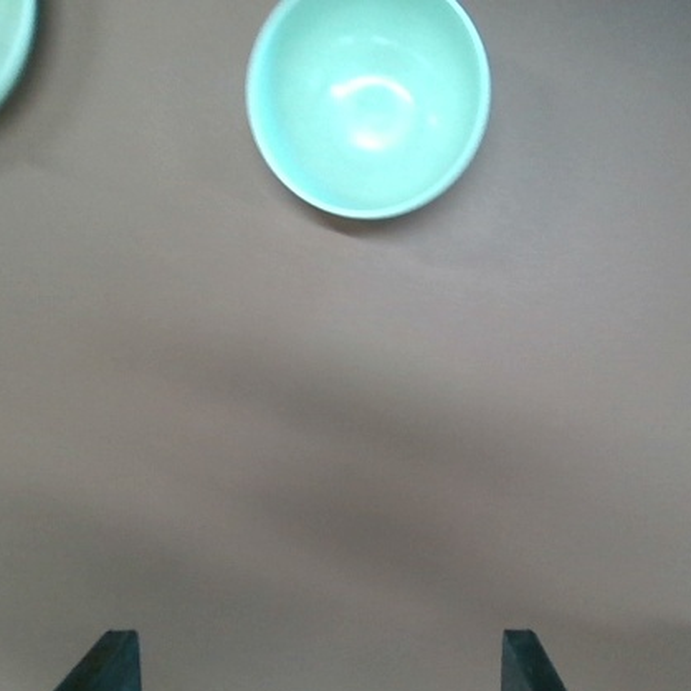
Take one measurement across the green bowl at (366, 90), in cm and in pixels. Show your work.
True span ≈ 13.6 cm
Opposite edges: (248, 109), (488, 109)
Apparent span = 488 - 248 = 240 px
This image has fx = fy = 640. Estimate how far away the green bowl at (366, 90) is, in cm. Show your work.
Depth = focal length × true span / apparent span = 640 × 13.6 / 240 = 36.3 cm
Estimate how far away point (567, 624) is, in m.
0.47
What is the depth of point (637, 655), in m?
0.47
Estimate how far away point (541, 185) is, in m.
0.41
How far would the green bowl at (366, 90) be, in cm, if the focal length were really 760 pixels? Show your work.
Depth = focal length × true span / apparent span = 760 × 13.6 / 240 = 43.1 cm
